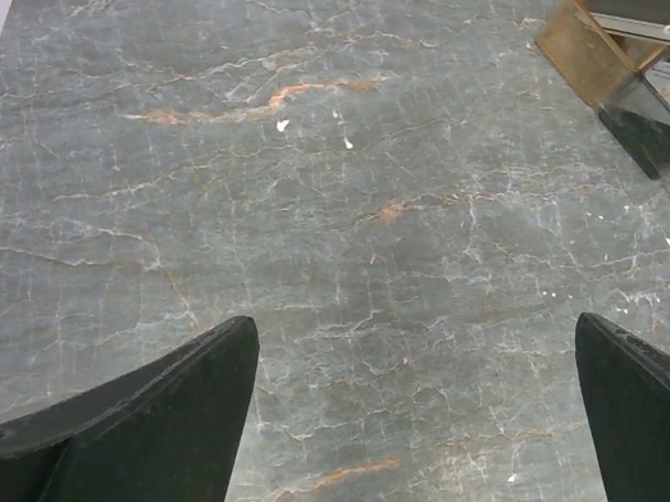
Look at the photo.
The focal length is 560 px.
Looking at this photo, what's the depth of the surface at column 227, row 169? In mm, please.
388
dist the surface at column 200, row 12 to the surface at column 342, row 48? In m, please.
0.103
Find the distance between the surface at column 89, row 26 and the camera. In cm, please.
40.3
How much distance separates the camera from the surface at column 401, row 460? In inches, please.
13.9
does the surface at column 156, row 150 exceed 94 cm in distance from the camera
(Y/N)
N
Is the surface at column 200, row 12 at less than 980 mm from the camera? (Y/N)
Y
